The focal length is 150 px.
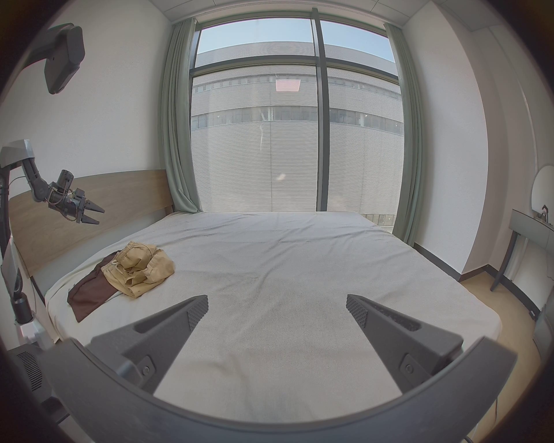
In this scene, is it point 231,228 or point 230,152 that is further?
point 230,152

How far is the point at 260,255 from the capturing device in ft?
2.232

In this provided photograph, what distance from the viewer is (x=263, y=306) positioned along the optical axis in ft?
1.309

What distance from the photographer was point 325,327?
0.321 m

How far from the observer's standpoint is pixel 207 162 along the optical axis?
1.472m

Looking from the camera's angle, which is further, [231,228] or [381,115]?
[381,115]

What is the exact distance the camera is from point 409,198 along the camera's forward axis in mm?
1243

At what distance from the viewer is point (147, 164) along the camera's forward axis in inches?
43.61

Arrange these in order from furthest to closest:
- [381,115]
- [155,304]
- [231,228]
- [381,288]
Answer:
[381,115], [231,228], [381,288], [155,304]

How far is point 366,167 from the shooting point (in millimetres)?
1360

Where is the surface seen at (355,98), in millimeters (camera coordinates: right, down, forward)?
(819, -1275, 1164)

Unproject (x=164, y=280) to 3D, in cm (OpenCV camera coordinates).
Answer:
(-43.6, 22.9, 47.5)

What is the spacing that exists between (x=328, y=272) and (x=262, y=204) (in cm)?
118.0

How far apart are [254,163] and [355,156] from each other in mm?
1032

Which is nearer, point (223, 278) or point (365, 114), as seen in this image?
point (223, 278)

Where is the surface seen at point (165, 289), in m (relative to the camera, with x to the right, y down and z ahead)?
(-0.402, 0.245, 0.433)

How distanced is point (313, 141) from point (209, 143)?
1109mm

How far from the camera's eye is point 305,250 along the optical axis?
0.716 metres

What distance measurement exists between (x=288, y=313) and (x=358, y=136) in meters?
1.639

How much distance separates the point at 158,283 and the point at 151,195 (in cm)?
109.9

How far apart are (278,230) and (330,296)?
1.955 ft

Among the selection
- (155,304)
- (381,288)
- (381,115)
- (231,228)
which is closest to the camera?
(155,304)

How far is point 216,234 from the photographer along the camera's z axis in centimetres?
90.8
